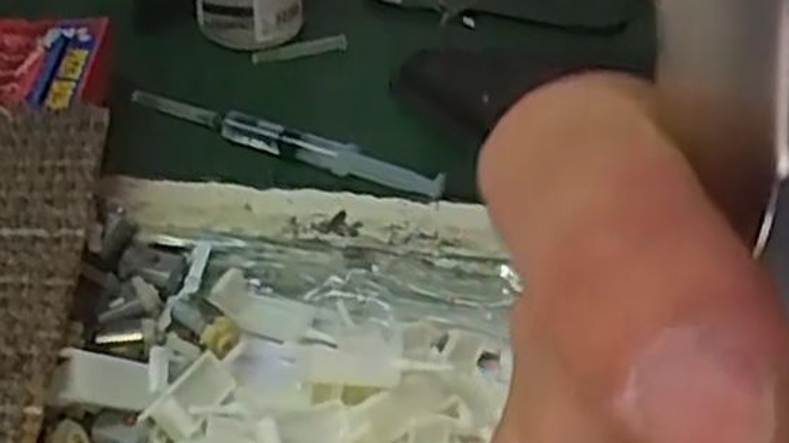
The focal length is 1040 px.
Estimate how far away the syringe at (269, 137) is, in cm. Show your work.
Endpoints: (131, 99), (444, 188)
Real size ≈ 16.1 cm
Apparent size = sqrt((444 - 131)^2 + (188 - 99)^2) = 325 px
Distance = focal length * real size / apparent size = 1040 * 16.1 / 325 = 51.5 cm
